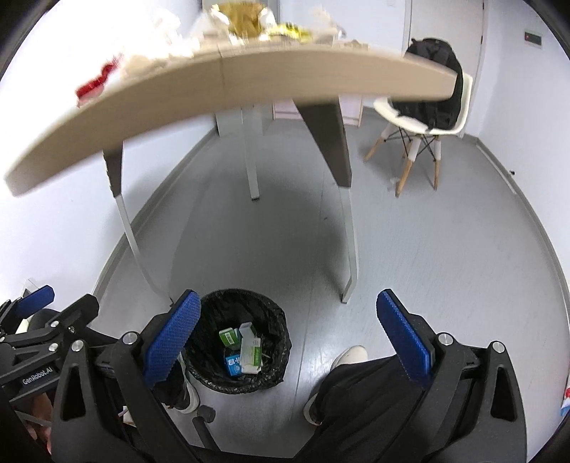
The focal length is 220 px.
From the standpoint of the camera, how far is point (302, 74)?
0.063 meters

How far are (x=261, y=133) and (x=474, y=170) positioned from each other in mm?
1883

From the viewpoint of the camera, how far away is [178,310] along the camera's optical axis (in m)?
0.087

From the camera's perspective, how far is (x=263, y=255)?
34.53 inches

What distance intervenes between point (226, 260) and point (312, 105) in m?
0.722

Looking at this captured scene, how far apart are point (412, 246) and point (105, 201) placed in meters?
1.418

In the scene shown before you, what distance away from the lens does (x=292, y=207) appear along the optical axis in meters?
1.052

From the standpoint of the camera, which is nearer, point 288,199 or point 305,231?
point 305,231

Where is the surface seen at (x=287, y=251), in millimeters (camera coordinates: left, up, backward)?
(11, -79, -887)

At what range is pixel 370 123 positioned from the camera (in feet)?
5.922

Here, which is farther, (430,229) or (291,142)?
(291,142)

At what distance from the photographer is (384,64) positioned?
68 mm

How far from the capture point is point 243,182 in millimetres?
1193

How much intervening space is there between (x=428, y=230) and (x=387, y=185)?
37.6cm

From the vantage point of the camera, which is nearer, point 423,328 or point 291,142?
point 423,328

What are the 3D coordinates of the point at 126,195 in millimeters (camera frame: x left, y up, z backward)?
(817, 181, -860)

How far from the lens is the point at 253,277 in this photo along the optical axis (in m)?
0.811
